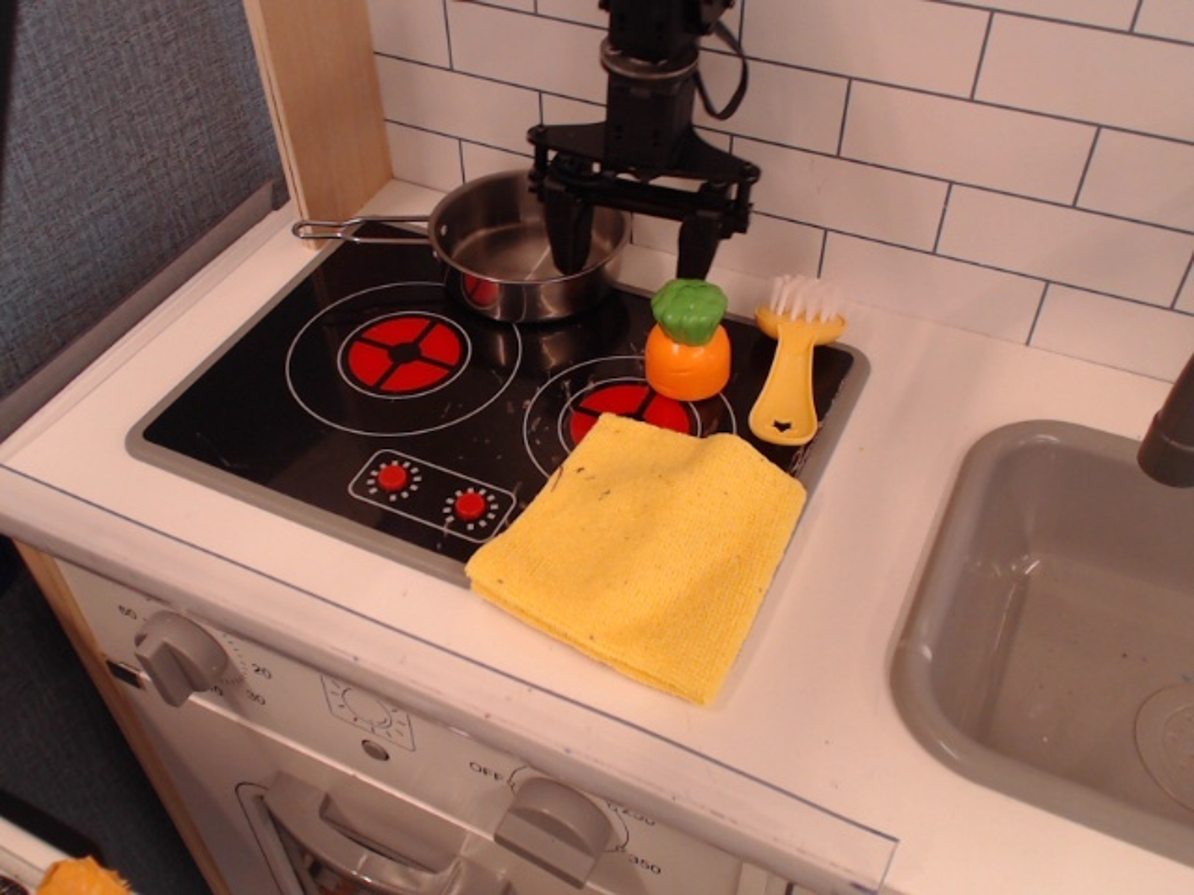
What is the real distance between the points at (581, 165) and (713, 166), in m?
0.065
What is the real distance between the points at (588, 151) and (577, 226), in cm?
4.1
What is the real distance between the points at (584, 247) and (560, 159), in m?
0.051
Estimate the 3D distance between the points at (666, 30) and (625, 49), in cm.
2.0
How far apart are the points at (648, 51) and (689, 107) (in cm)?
5.7
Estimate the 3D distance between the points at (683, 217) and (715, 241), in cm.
1.7
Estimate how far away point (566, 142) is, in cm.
49.1
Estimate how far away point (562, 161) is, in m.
0.501
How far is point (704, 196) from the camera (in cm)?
48.8
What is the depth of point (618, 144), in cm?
47.6
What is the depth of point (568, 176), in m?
0.498
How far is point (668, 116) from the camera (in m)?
0.462
